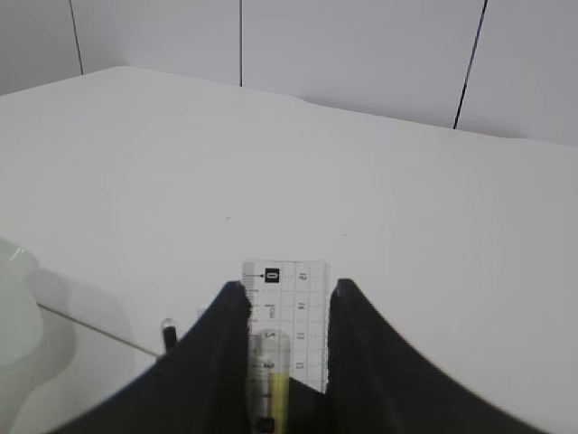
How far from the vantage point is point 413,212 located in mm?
484

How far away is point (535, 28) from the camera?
2.103 feet

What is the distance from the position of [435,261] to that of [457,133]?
14.60 inches

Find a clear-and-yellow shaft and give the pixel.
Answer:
(278,379)

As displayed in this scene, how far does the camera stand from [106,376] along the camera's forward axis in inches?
11.11

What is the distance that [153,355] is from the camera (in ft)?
0.979

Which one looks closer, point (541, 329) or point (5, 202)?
point (541, 329)

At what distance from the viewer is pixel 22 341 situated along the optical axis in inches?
9.71

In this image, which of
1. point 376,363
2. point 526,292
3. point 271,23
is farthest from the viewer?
point 271,23

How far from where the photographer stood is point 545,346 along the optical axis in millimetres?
323

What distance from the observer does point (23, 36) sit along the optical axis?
1082mm

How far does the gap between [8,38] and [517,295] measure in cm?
124.9

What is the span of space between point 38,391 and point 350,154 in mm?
461

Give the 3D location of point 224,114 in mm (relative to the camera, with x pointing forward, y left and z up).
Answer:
(742, 111, 142)

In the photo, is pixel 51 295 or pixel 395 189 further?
pixel 395 189

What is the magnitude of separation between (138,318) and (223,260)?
91 millimetres

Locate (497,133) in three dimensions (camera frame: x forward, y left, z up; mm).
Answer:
(726, -336, 107)

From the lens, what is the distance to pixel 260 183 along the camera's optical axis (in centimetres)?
52.9

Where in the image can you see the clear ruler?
(301, 294)
